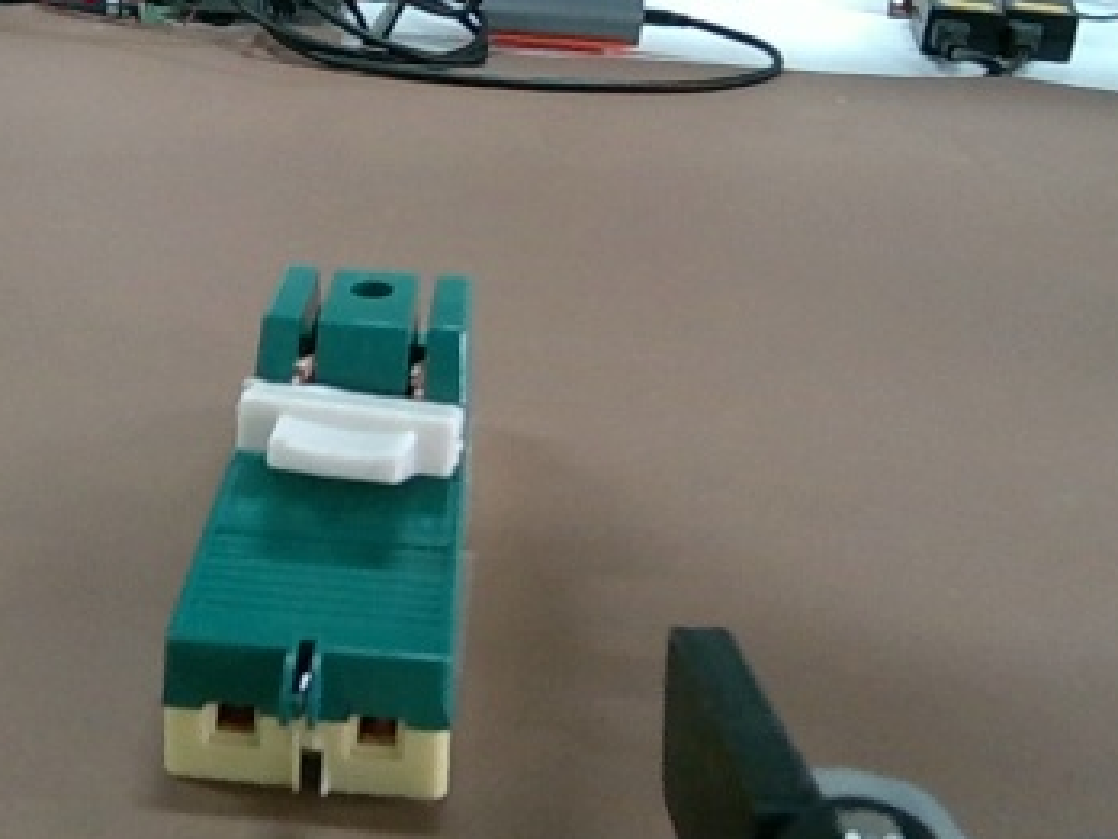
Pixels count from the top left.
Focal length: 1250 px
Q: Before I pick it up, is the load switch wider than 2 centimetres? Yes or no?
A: yes
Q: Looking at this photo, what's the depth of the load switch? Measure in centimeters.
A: 19.9 centimetres
